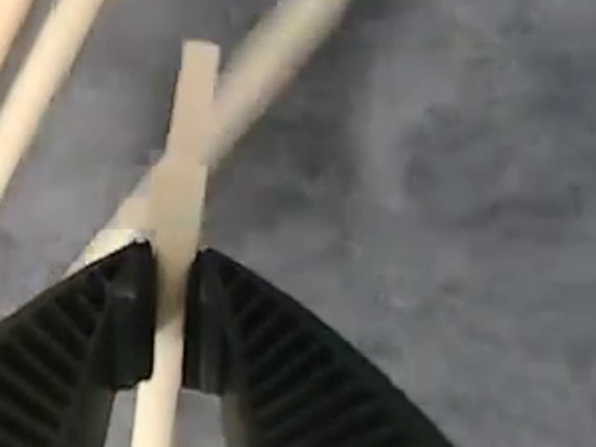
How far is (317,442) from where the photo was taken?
0.097 meters

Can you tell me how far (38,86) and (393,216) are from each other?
0.054 m

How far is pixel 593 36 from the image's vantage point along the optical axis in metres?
0.125

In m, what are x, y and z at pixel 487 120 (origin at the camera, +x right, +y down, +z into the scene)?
(0.026, -0.014, 0.129)

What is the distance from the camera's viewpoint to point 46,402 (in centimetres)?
9.8

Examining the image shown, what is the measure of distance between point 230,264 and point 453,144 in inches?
1.42

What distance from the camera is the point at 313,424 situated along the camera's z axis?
10.0cm

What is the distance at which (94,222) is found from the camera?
0.133 metres

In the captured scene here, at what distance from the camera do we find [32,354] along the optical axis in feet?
0.343

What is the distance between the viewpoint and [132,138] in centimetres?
12.8

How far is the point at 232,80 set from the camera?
12.5cm

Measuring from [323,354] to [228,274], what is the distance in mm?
19

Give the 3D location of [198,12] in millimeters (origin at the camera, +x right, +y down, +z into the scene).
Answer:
(-14, -29, 121)

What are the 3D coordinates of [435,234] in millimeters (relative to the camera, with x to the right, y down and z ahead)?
(20, 1, 135)

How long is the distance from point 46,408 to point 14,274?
0.044 meters

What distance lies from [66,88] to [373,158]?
0.045 m

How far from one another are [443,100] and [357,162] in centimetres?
1.5

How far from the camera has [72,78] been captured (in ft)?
0.408
